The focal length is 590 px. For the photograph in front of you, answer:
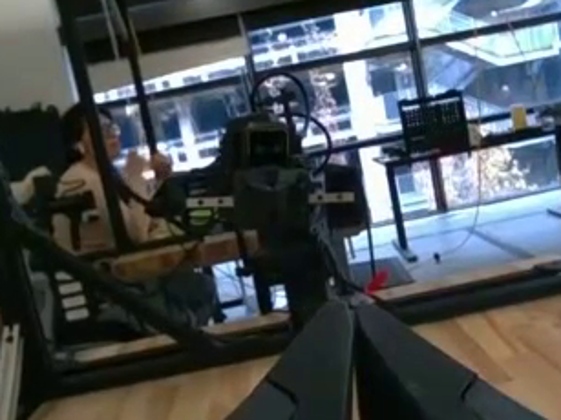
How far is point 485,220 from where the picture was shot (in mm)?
4949

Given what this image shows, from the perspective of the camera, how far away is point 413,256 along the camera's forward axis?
440.8cm

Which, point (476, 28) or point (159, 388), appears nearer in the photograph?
point (159, 388)

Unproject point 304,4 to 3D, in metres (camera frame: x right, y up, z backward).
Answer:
(0.190, 1.599, -4.678)

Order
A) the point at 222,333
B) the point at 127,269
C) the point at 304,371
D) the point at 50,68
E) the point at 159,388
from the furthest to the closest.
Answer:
the point at 50,68
the point at 127,269
the point at 222,333
the point at 159,388
the point at 304,371

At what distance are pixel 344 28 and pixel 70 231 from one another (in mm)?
3332

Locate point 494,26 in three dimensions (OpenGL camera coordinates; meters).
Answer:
(1.700, 1.457, -4.679)

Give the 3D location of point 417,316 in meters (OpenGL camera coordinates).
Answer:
(0.181, -0.141, -0.771)

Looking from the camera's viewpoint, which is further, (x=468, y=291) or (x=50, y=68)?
(x=50, y=68)

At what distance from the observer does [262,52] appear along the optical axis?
185.29 inches

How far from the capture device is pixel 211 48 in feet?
15.397

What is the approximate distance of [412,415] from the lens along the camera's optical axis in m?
0.072

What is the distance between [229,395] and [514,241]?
13.473ft

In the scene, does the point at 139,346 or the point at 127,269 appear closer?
the point at 139,346

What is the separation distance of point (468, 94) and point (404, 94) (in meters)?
0.517

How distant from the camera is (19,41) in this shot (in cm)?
436.6

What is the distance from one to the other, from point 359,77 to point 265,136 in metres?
4.271

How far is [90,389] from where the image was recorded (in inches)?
30.95

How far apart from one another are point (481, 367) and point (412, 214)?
4409 mm

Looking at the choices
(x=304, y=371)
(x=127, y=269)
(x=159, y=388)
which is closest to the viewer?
(x=304, y=371)

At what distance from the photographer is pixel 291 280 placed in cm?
73.7

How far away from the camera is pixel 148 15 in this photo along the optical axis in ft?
15.299

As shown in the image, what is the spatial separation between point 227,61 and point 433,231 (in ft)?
7.171
